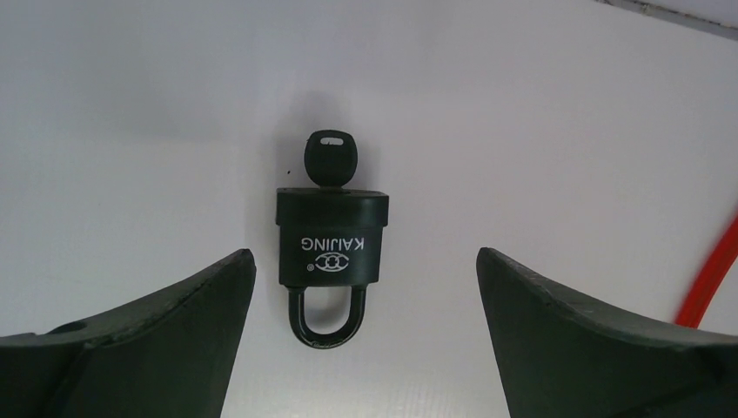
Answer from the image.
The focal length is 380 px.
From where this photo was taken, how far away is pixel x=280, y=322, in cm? approximately 20.9 cm
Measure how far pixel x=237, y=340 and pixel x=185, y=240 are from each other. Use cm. approximately 8.3 cm
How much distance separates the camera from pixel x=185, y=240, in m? approximately 0.191 m
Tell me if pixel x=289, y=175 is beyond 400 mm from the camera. nope
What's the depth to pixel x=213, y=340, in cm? approximately 10.9 cm
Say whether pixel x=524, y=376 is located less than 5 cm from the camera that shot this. nope
